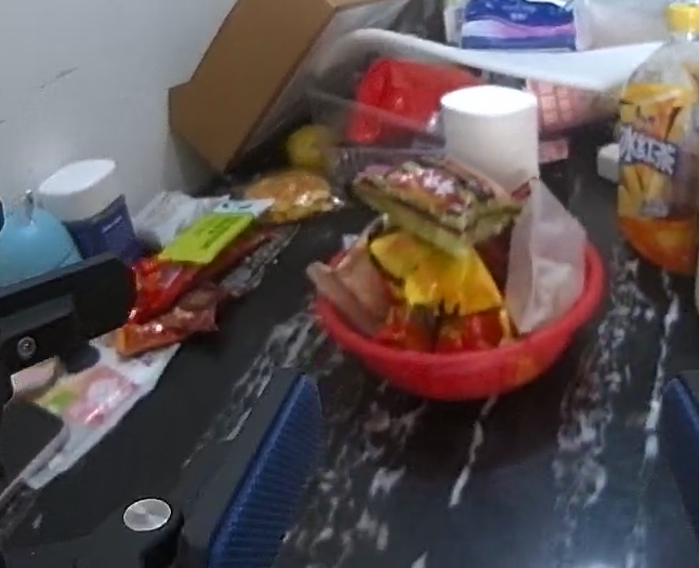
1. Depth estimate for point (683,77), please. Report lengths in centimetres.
~39.7 centimetres
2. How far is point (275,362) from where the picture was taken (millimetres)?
~468 millimetres
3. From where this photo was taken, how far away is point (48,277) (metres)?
~0.145 metres
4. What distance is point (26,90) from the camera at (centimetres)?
~53.1 centimetres
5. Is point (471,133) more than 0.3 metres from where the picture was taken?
yes
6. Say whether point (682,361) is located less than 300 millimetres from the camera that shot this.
no
